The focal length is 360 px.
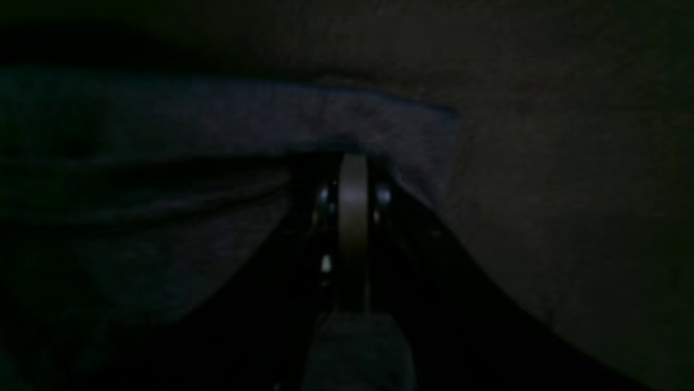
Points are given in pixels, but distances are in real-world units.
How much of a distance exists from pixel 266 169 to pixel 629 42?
14.0 cm

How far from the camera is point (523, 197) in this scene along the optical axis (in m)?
0.142

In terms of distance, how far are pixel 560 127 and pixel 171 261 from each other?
0.161m

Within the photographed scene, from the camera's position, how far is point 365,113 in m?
0.131

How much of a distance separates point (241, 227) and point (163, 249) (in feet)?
0.108

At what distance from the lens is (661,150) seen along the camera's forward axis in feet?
0.438

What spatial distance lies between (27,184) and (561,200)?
0.204 meters

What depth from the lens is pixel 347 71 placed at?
139 mm

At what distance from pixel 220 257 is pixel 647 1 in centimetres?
18.4

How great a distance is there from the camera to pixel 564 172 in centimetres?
13.9

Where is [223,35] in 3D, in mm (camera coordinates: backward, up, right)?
(-141, 61, -47)

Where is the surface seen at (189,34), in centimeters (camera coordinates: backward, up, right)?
(-14.2, 6.1, -6.0)

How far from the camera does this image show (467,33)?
0.132 m

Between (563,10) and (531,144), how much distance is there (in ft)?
0.157

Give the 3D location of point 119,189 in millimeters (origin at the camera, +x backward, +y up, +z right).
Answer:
(-136, 2, -84)

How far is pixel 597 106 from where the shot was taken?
0.133m

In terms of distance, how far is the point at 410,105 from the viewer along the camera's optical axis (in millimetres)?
134

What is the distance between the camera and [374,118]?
132 mm
